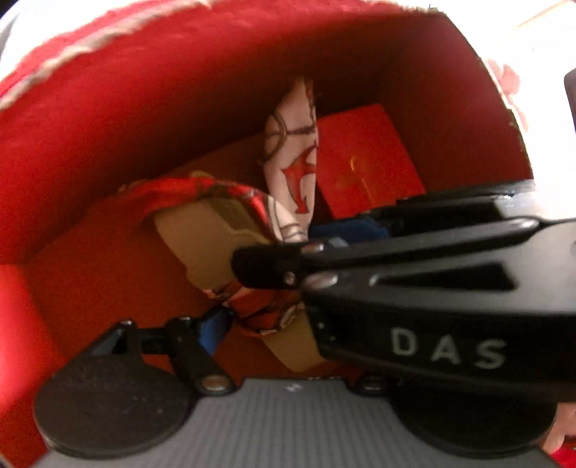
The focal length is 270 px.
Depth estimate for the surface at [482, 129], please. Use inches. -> About 4.6 inches.
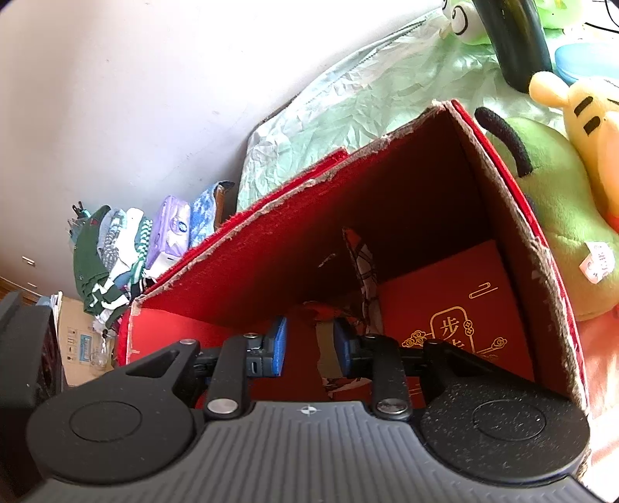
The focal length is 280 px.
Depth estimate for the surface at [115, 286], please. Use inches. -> About 22.1 inches.
